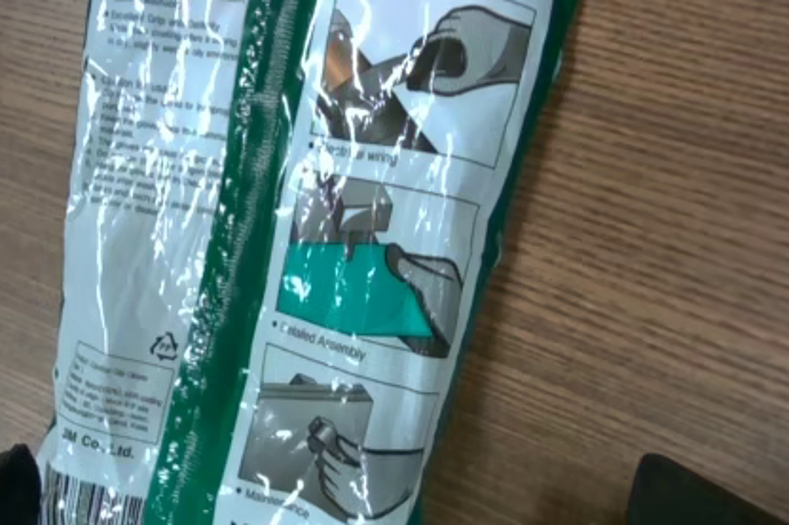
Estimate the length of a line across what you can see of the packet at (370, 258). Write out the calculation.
Real size ≈ 7.4 cm
Edges: (214, 228), (483, 281)
Size in pixels = sqrt((483 - 214)^2 + (281 - 228)^2) = 274 px
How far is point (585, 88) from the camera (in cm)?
15.4
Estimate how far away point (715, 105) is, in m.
0.145
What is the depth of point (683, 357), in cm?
15.2
